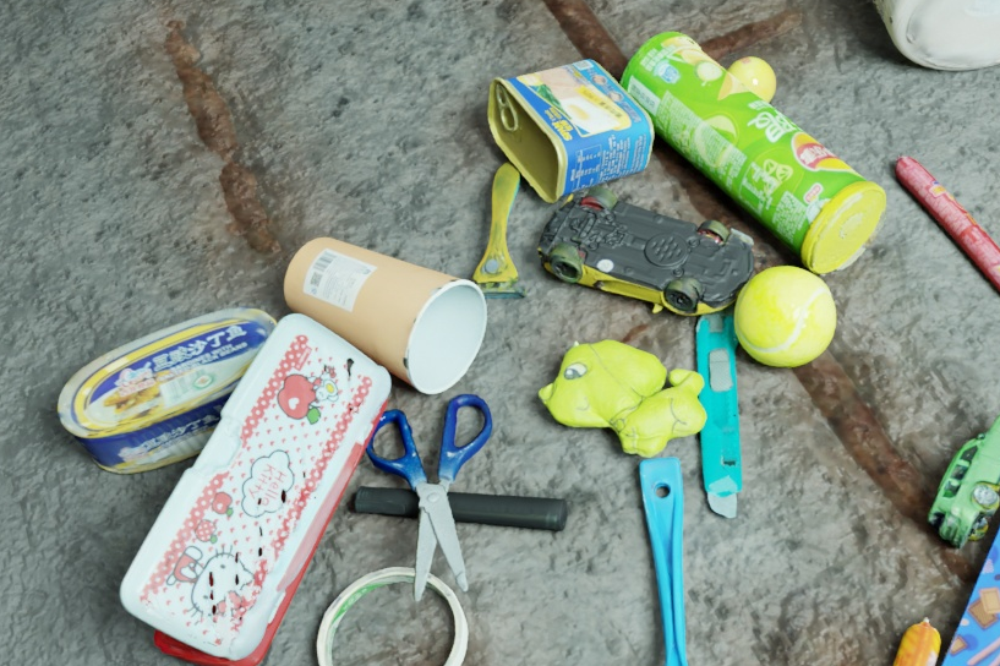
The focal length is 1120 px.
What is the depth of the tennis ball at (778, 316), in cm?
72.1
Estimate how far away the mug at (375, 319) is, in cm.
74.8
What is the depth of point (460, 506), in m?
0.68
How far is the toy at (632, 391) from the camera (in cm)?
71.9
